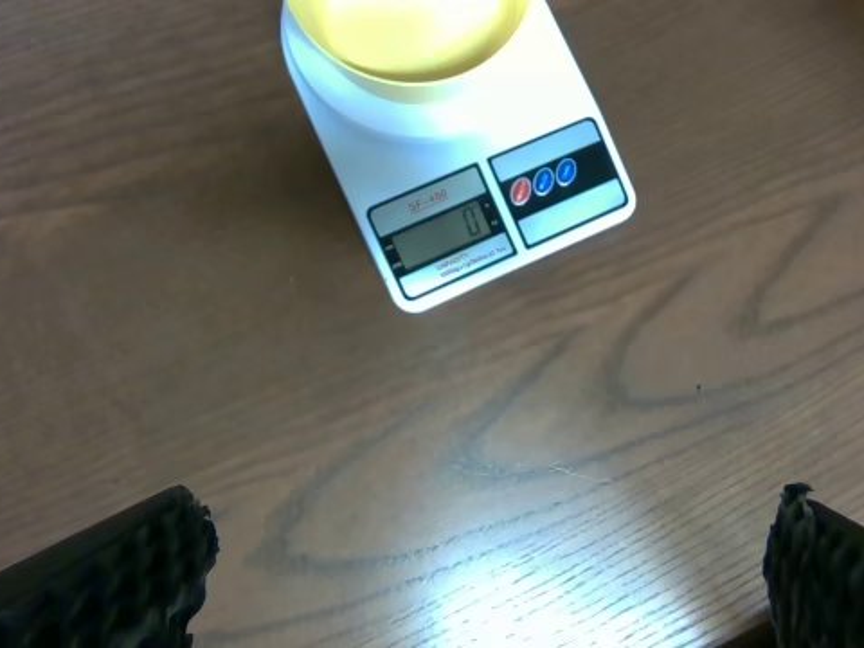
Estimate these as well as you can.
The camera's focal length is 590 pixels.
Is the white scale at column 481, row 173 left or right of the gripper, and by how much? 0.3 inches to the left
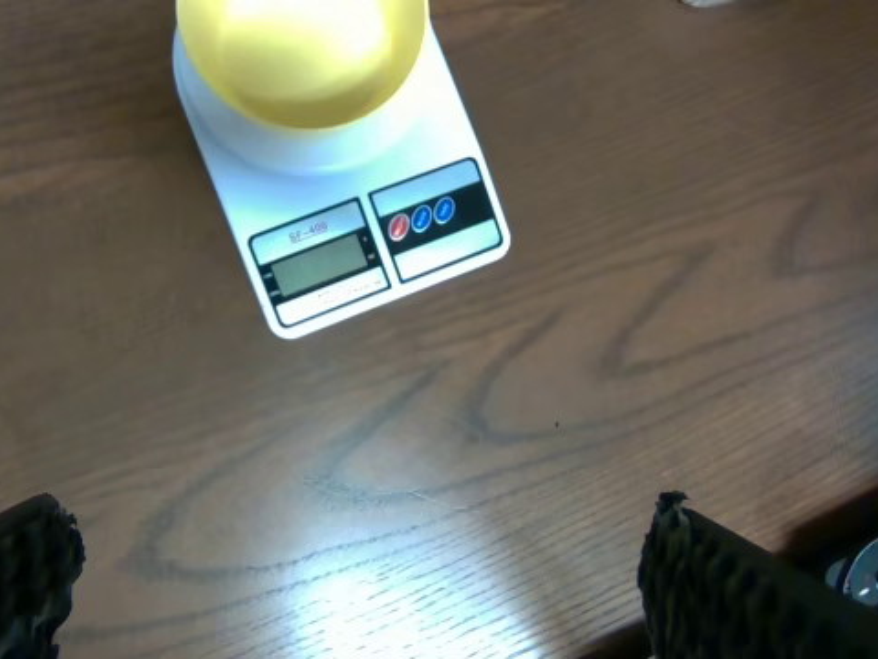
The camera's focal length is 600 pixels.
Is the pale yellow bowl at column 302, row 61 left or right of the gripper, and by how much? 1.4 inches to the left
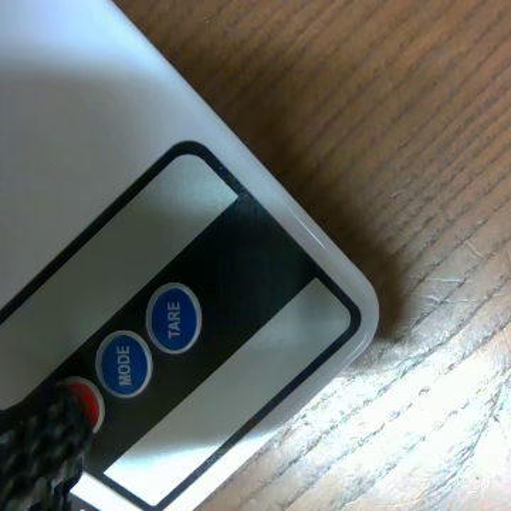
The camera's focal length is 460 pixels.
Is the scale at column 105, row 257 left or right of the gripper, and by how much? 1.5 inches to the left
